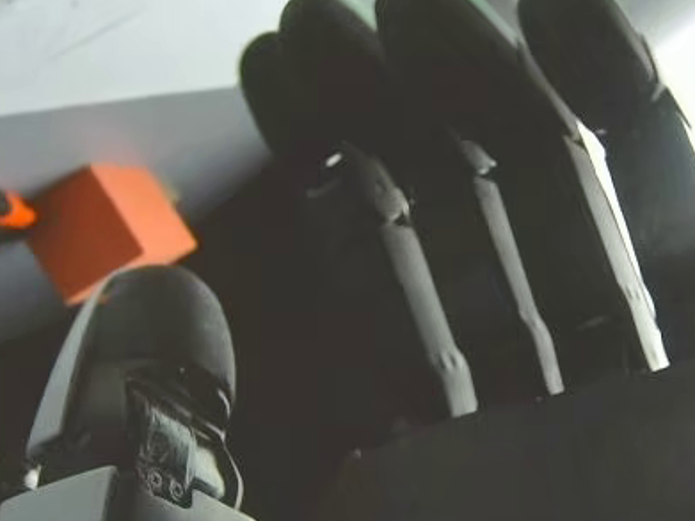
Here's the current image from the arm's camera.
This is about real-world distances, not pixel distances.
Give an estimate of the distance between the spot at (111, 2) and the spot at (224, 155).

249mm

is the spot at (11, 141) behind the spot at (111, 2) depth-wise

Yes

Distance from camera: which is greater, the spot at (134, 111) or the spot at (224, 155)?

The spot at (224, 155)

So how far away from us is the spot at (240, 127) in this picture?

413mm

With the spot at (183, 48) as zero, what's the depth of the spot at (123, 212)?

74mm

